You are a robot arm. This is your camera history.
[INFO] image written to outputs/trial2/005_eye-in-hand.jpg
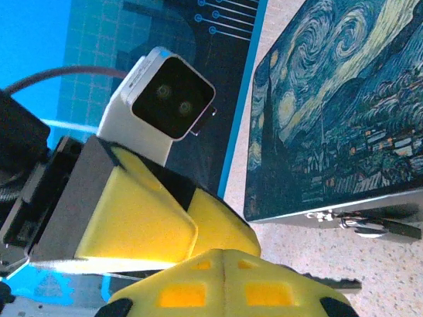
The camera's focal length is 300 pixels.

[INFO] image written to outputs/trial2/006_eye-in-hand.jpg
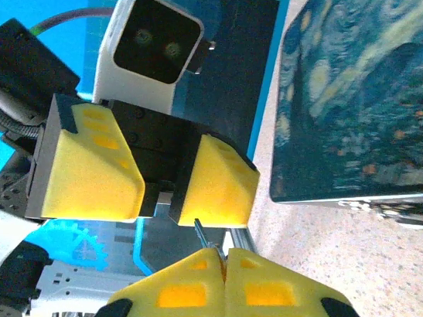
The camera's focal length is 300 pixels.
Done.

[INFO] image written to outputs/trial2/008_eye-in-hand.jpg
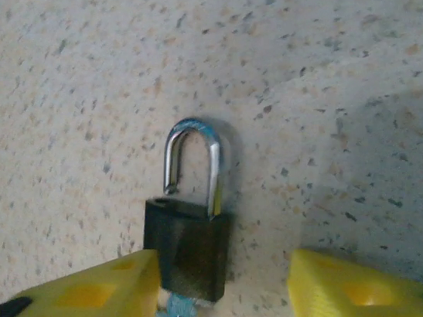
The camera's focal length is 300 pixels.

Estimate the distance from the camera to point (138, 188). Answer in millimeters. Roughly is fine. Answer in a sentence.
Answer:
Relative to the camera, point (138, 188) sits at a depth of 123 mm.
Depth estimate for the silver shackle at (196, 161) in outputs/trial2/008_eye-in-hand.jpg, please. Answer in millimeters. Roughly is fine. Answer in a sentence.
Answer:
The silver shackle at (196, 161) in outputs/trial2/008_eye-in-hand.jpg is at a depth of 108 mm.
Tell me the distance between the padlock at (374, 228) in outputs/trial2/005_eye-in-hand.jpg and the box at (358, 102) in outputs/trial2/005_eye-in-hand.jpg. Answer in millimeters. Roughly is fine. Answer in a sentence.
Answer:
Taking depth into account, the padlock at (374, 228) in outputs/trial2/005_eye-in-hand.jpg and the box at (358, 102) in outputs/trial2/005_eye-in-hand.jpg are 87 mm apart.
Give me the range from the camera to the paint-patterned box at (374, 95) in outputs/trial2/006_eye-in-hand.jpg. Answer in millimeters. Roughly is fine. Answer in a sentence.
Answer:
The range from the camera to the paint-patterned box at (374, 95) in outputs/trial2/006_eye-in-hand.jpg is 154 mm.
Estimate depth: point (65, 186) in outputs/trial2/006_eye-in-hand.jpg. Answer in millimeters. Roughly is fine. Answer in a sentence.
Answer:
Point (65, 186) in outputs/trial2/006_eye-in-hand.jpg has a depth from the camera of 112 mm.
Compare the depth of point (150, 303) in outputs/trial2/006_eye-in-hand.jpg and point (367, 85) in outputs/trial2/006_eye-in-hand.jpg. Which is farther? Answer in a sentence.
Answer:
Out of point (150, 303) in outputs/trial2/006_eye-in-hand.jpg and point (367, 85) in outputs/trial2/006_eye-in-hand.jpg, the one further from the camera is point (367, 85) in outputs/trial2/006_eye-in-hand.jpg.
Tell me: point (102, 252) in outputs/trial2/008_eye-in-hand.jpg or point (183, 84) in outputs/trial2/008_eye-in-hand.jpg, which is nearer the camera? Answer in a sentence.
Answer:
Between point (102, 252) in outputs/trial2/008_eye-in-hand.jpg and point (183, 84) in outputs/trial2/008_eye-in-hand.jpg, the one that comes first in depth is point (183, 84) in outputs/trial2/008_eye-in-hand.jpg.
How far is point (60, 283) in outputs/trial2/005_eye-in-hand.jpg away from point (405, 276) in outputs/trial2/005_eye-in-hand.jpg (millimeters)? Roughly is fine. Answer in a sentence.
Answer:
The actual distance between point (60, 283) in outputs/trial2/005_eye-in-hand.jpg and point (405, 276) in outputs/trial2/005_eye-in-hand.jpg is close to 806 mm.
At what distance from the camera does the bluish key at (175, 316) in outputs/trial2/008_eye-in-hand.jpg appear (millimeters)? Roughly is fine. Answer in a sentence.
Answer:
Measured from the camera, the bluish key at (175, 316) in outputs/trial2/008_eye-in-hand.jpg is 113 mm away.
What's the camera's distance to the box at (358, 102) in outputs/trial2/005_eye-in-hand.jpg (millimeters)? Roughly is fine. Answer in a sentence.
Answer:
The camera is separated from the box at (358, 102) in outputs/trial2/005_eye-in-hand.jpg by 162 mm.
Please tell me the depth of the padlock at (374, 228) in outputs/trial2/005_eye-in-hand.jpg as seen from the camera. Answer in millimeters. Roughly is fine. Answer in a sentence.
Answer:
From where the picture was taken, the padlock at (374, 228) in outputs/trial2/005_eye-in-hand.jpg is about 195 mm away.
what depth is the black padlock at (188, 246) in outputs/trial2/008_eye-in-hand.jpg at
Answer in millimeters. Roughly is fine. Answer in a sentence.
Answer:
The picture puts the black padlock at (188, 246) in outputs/trial2/008_eye-in-hand.jpg at a depth of 98 mm.
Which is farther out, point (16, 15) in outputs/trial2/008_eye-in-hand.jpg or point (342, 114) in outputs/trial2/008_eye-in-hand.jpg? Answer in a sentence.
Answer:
For point (16, 15) in outputs/trial2/008_eye-in-hand.jpg versus point (342, 114) in outputs/trial2/008_eye-in-hand.jpg, the deeper object is point (16, 15) in outputs/trial2/008_eye-in-hand.jpg.
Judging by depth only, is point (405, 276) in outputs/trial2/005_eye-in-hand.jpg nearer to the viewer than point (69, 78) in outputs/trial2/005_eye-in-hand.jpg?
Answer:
Yep
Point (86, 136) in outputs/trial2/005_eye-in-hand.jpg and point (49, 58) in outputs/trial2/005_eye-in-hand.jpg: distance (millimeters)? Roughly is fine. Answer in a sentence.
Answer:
The 3D distance between point (86, 136) in outputs/trial2/005_eye-in-hand.jpg and point (49, 58) in outputs/trial2/005_eye-in-hand.jpg comes to 188 mm.
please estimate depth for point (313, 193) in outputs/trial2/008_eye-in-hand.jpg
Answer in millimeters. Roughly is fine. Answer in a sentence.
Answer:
From where the picture was taken, point (313, 193) in outputs/trial2/008_eye-in-hand.jpg is about 89 mm away.
